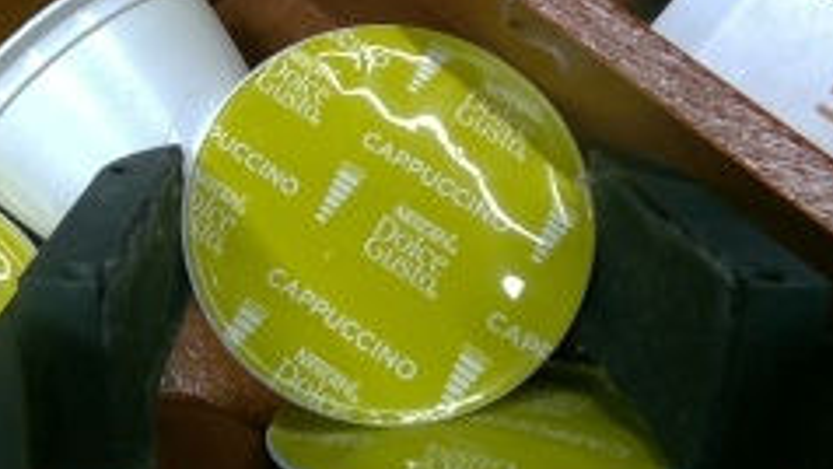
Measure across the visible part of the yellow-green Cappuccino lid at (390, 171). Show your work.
Physical span ≈ 5.3 cm
Opposite edges: (390, 26), (390, 421)
Span in the image = 421 - 26 = 395 px
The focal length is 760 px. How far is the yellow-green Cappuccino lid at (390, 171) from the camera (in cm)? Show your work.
Depth = focal length · physical span / span in the image = 760 · 5.3 / 395 = 10.2 cm
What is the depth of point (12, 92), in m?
0.101
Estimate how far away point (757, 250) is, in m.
0.067
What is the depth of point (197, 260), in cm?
9.3
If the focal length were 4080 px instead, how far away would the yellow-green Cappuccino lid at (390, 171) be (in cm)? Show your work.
Depth = focal length · physical span / span in the image = 4080 · 5.3 / 395 = 54.7 cm
